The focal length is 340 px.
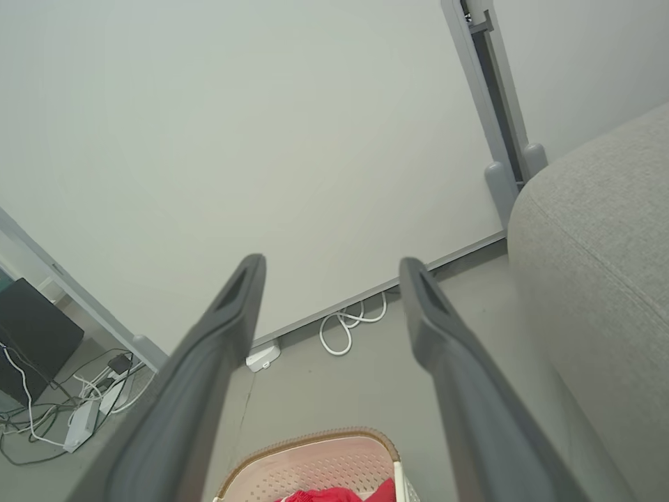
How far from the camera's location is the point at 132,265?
793 millimetres

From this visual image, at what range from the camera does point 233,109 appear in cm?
62.4

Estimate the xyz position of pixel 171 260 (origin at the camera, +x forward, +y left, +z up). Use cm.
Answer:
(78.8, 37.8, -2.2)

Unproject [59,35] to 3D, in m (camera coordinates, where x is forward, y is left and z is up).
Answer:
(0.556, 0.470, 0.369)

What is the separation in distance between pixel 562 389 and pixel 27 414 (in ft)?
6.676

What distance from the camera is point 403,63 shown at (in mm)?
589

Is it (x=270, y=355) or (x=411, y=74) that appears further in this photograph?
(x=270, y=355)

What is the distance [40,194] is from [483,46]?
0.920 m

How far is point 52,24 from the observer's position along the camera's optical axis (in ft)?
1.795

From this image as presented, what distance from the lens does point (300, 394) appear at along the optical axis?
31.24 inches

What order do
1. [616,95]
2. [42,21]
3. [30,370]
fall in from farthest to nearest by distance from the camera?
[30,370], [616,95], [42,21]

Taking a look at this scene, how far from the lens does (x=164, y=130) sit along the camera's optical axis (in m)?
0.642

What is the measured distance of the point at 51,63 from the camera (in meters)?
0.577

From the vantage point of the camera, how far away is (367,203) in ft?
2.369

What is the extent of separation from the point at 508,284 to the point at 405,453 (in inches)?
15.95

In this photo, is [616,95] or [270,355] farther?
[270,355]

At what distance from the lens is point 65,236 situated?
753 millimetres

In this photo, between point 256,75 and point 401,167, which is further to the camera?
point 401,167

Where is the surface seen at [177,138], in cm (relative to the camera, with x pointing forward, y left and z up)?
(64.9, 30.1, 21.6)

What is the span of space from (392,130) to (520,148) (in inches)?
10.22

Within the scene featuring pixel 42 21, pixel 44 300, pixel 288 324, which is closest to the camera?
pixel 42 21

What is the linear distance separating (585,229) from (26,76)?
884 millimetres

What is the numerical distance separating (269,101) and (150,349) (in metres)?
0.730
